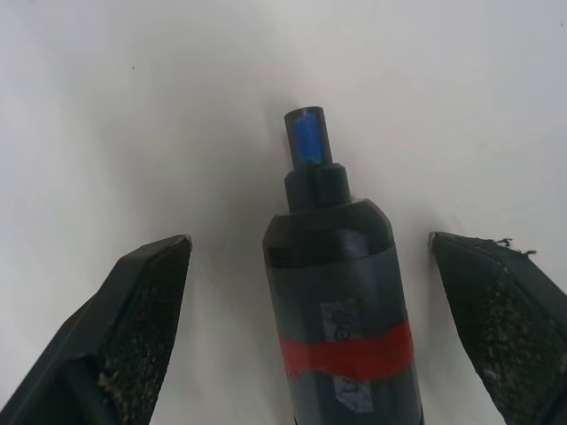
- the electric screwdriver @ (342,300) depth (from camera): 78 mm
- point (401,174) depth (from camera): 99 mm
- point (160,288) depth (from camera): 77 mm
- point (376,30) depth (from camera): 96 mm
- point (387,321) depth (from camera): 80 mm
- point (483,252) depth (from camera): 76 mm
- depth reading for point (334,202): 84 mm
